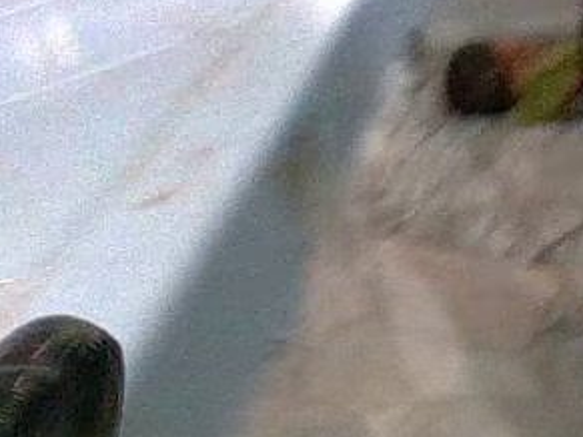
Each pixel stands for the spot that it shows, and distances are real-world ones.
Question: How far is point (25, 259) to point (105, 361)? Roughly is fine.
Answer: distance from point (25, 259) to point (105, 361) is roughly 9 cm

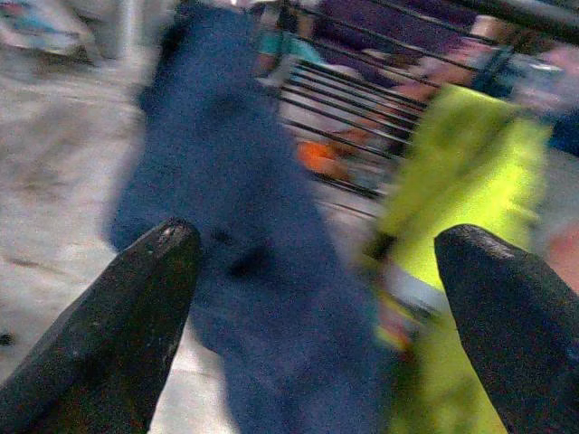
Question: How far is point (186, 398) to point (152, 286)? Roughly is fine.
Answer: distance from point (186, 398) to point (152, 286) is roughly 81 cm

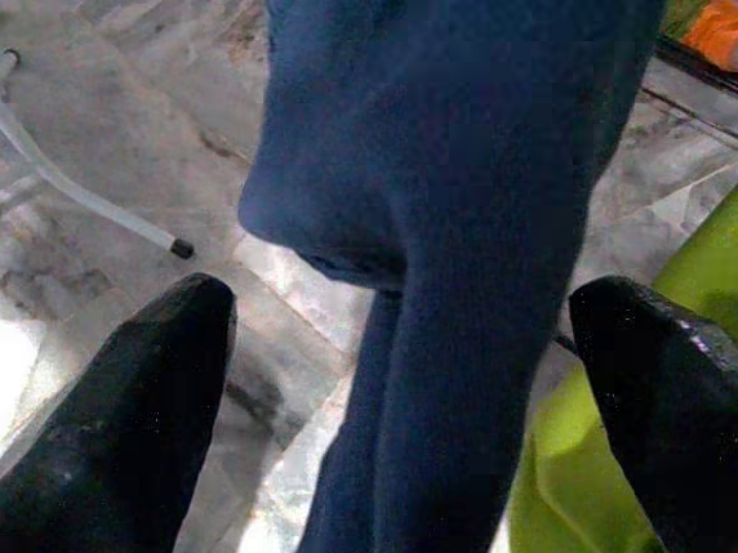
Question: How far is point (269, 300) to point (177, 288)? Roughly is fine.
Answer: distance from point (269, 300) to point (177, 288) is roughly 72 cm

